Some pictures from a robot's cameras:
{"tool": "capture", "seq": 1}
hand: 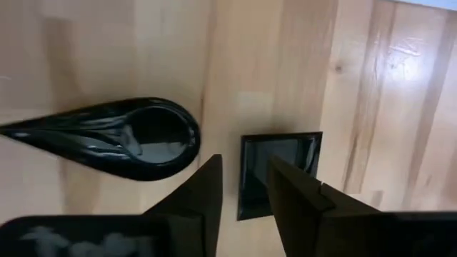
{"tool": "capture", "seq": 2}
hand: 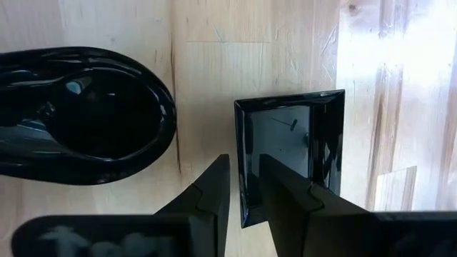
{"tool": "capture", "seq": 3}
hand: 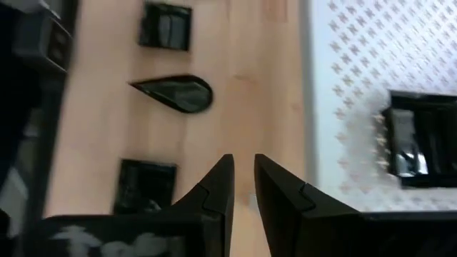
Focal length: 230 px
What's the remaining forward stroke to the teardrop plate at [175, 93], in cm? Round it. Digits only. 18
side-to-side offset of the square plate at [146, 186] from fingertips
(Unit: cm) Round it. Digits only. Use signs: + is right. -10
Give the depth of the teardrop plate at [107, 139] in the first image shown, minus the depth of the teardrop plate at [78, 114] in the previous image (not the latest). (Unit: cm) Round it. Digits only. 4
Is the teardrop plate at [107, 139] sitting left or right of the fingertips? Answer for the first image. left
